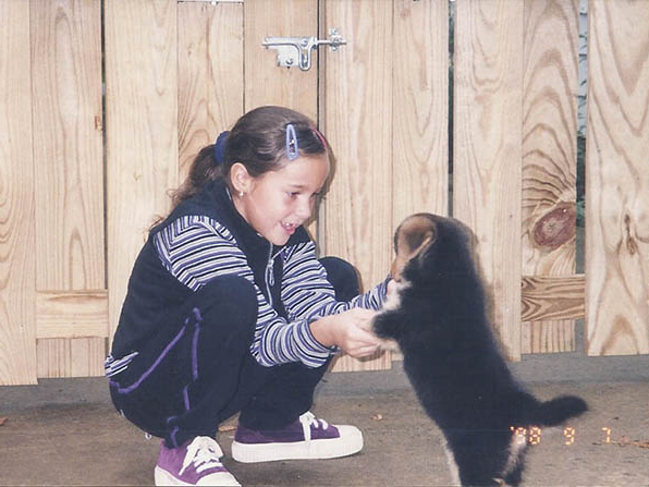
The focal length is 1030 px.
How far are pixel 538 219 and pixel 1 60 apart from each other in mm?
1989

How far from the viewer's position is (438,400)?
2770mm

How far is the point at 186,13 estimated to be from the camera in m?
3.54

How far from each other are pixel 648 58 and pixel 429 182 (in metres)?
0.94

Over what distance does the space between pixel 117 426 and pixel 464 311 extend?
1.35 meters

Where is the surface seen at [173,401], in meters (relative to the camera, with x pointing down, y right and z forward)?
(0.44, -0.42, 2.87)

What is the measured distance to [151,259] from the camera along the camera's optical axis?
9.79 feet

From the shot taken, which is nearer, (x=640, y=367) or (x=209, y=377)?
(x=209, y=377)

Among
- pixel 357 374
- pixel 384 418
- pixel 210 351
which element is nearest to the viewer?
pixel 210 351

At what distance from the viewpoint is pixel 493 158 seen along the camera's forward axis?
3745 mm

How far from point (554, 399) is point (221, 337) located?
906 millimetres

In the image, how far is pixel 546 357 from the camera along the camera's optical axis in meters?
4.33

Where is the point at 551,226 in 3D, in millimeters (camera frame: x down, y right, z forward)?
(-65, 844, 3829)

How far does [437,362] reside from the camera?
2.73 m

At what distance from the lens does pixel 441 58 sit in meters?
3.68

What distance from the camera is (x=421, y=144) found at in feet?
12.2

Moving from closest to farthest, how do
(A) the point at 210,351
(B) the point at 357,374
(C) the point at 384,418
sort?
(A) the point at 210,351
(C) the point at 384,418
(B) the point at 357,374

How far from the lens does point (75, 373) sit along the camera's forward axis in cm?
368

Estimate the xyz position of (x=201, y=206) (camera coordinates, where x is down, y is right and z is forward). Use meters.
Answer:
(-0.11, -0.35, 2.94)

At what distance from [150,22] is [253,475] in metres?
1.57

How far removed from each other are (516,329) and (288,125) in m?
1.35

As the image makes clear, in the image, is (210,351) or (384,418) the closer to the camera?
(210,351)

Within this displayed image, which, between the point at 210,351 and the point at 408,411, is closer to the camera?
the point at 210,351
